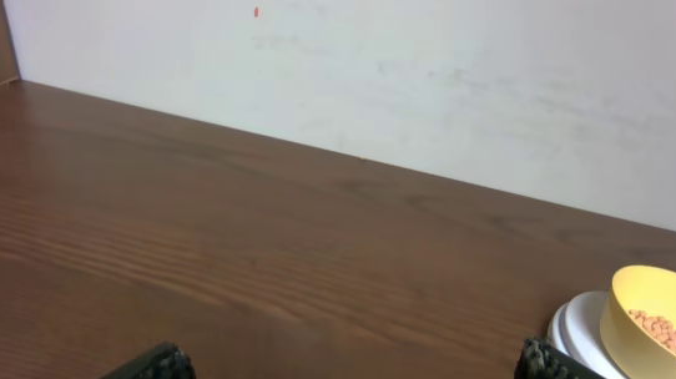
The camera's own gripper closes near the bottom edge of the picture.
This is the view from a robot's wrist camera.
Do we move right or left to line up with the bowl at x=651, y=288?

Right

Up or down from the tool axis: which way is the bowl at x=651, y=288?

Down

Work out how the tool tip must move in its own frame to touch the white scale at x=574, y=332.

Right 173mm / down 146mm / forward 181mm

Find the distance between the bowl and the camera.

338mm

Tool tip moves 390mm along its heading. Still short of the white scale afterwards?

No

